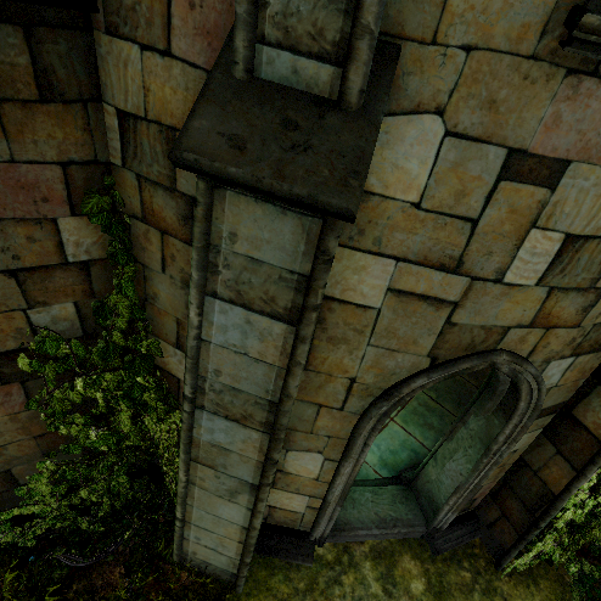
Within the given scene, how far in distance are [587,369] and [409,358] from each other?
7.35 ft

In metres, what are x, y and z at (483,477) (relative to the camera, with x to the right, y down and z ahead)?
(2.37, 2.29, 4.80)

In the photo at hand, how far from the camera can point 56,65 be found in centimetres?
291

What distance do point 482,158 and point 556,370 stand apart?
2.54 metres

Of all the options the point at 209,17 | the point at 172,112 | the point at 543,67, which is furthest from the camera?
the point at 172,112

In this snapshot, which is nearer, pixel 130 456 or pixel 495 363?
pixel 495 363

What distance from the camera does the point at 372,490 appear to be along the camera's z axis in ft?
19.8

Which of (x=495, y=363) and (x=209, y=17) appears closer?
(x=209, y=17)

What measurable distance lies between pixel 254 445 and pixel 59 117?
9.90 ft

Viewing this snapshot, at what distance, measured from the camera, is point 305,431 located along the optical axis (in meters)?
4.12

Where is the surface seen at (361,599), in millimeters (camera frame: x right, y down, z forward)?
(860, 4153, 5156)

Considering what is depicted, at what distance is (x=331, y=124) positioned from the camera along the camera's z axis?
2067 millimetres

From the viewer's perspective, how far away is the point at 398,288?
2.98 metres

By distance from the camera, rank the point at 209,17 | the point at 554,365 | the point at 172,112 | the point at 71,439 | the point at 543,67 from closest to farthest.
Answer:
the point at 543,67, the point at 209,17, the point at 172,112, the point at 554,365, the point at 71,439

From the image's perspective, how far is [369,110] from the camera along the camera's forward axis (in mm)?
2064

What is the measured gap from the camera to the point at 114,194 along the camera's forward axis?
138 inches

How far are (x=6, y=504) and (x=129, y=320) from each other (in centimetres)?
304

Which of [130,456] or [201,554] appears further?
[130,456]

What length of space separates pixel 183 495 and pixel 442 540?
162 inches

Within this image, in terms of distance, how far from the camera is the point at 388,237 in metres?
2.77

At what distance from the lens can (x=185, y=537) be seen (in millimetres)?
4634

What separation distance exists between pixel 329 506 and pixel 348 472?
33.0 inches

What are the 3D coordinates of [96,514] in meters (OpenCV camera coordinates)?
(-2.81, 2.97, 5.38)
